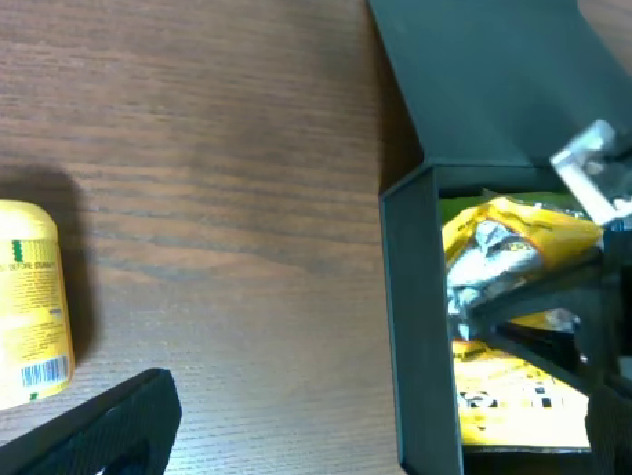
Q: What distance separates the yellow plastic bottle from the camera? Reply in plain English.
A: I'd say 194 mm.
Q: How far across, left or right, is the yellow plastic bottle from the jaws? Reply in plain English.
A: Should be 164 mm left.
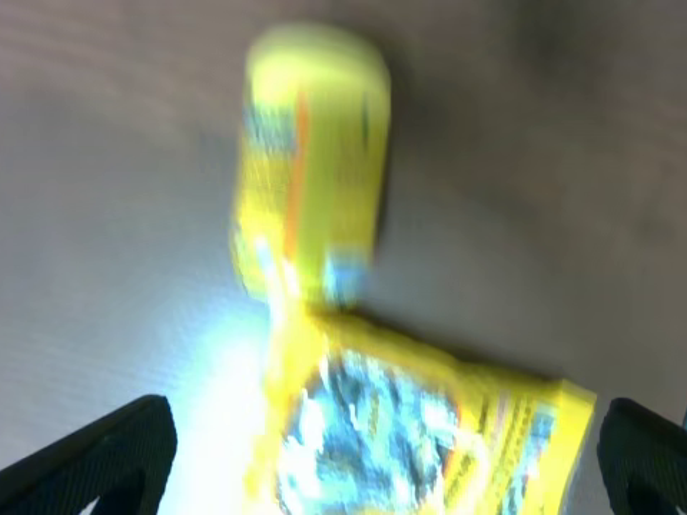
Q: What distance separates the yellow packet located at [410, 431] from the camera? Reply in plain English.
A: I'd say 208 mm.
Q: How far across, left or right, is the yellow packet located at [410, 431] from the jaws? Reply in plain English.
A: Should be 13 mm right.
